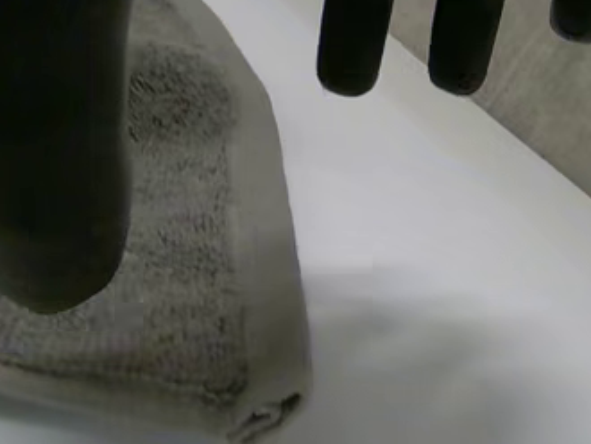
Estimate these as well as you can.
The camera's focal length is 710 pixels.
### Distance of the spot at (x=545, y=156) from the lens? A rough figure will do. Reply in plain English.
In camera coordinates, the spot at (x=545, y=156) has a depth of 56 cm.

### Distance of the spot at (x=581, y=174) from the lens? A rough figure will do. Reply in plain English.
In camera coordinates, the spot at (x=581, y=174) has a depth of 54 cm.

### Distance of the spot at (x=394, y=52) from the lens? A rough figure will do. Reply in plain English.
In camera coordinates, the spot at (x=394, y=52) has a depth of 63 cm.

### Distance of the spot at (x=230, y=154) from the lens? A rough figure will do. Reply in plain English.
In camera coordinates, the spot at (x=230, y=154) has a depth of 23 cm.

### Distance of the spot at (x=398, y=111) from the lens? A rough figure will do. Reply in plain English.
In camera coordinates, the spot at (x=398, y=111) has a depth of 47 cm.

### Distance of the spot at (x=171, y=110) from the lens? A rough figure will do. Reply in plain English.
In camera coordinates, the spot at (x=171, y=110) has a depth of 23 cm.

